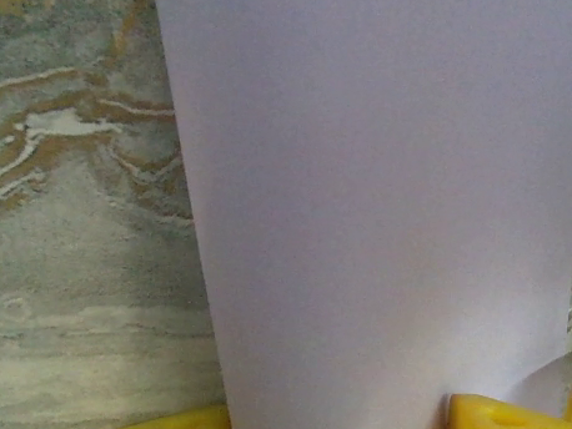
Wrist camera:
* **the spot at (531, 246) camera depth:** 0.104 metres
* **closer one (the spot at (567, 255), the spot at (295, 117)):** the spot at (295, 117)
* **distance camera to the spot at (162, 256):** 0.079 metres
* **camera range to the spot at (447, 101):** 0.084 metres
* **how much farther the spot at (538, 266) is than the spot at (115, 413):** 0.025 metres
